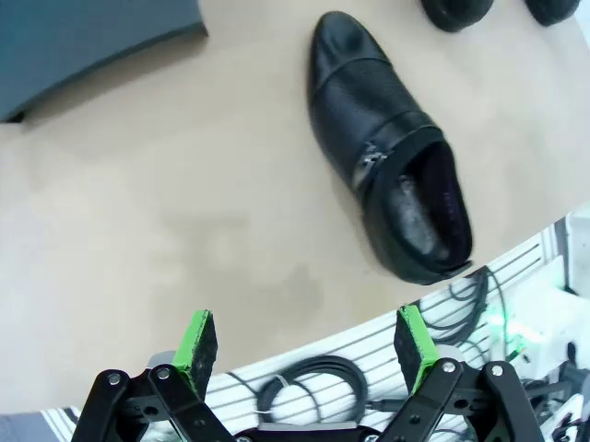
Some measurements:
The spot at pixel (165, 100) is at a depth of 11.3 in.
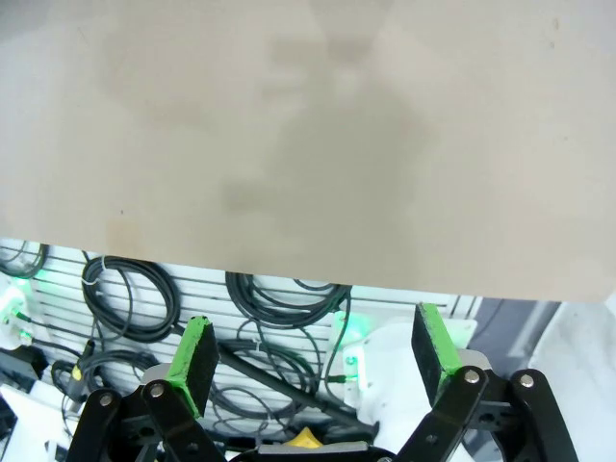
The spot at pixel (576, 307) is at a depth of 49.3 in.
